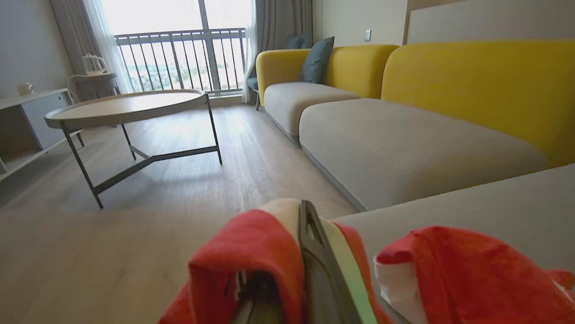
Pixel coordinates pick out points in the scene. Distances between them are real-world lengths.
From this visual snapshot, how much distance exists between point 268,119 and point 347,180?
1668 mm

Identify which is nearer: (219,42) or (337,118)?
(337,118)

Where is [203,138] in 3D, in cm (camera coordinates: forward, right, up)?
(211.6, -70.7, 19.4)

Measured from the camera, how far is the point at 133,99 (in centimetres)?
142.9

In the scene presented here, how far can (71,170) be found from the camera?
1769 millimetres

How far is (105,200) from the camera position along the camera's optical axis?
4.389ft

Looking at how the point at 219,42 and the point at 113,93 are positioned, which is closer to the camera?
the point at 113,93

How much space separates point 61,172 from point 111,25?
84.35 inches

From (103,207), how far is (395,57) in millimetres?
1844

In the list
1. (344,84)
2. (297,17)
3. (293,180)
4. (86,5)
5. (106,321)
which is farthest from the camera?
(297,17)

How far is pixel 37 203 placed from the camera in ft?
4.484

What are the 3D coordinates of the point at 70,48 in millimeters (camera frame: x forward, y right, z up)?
(2701, -2363, 1234)

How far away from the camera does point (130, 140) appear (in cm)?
222.4

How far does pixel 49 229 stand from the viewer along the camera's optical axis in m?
1.129

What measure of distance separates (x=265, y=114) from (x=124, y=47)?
198.6 cm

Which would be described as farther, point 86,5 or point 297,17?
point 297,17

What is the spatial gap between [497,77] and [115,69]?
3554 mm

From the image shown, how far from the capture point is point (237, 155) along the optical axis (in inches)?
69.07

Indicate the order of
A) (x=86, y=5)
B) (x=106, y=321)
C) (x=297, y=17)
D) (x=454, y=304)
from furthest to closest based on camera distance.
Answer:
(x=297, y=17) > (x=86, y=5) > (x=106, y=321) > (x=454, y=304)

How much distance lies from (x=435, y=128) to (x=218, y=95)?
3.024 m

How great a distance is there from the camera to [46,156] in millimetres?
2122

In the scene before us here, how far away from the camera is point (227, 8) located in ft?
10.710

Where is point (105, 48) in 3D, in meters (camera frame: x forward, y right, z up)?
(2.812, -2.054, 1.273)
